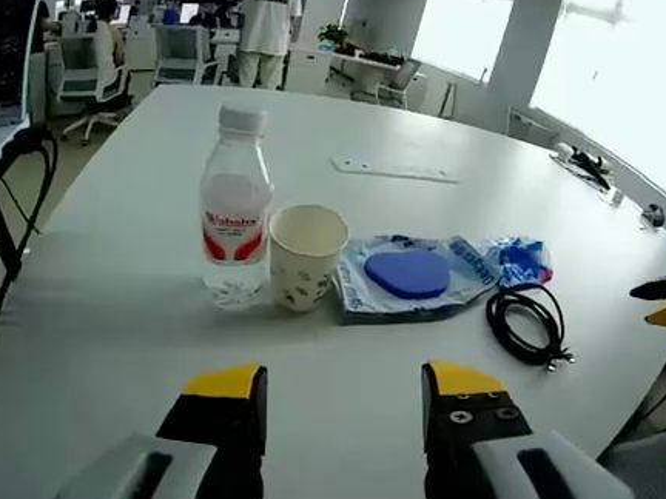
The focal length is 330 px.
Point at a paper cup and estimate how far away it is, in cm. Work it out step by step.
Location: (310, 234)
Opposite edges: (309, 205), (309, 310)
Span in the image = 310 − 205 = 105 px
Physical span ≈ 9.6 cm
Distance from the camera = focal length × physical span ÷ span in the image = 330 × 9.6 ÷ 105 = 30.2 cm
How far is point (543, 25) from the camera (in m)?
2.268
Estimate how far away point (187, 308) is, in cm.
26.4
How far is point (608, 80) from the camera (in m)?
1.818
